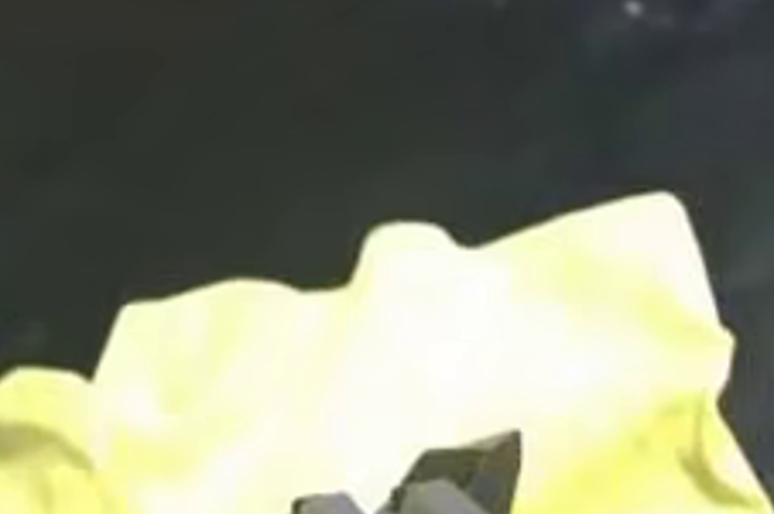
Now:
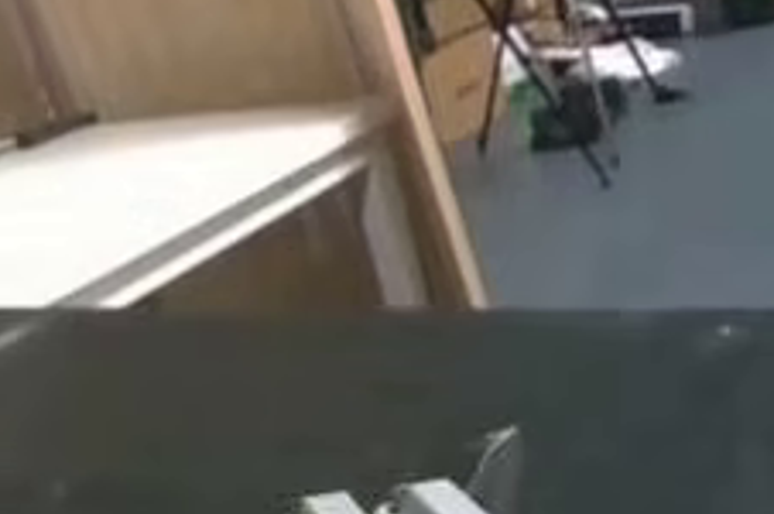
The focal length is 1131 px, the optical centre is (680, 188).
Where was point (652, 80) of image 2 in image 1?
out of view
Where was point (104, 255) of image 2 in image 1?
out of view
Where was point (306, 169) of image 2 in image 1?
out of view
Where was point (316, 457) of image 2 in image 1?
out of view
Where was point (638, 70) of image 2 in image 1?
out of view
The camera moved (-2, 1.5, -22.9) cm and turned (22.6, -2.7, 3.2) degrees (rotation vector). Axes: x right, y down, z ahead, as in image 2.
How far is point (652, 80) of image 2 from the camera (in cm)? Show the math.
Match in image 1: out of view, so can't triangulate
Estimated depth ~ 431.9 cm
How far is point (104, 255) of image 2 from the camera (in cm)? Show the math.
Match in image 1: out of view, so can't triangulate
Estimated depth ~ 104.5 cm
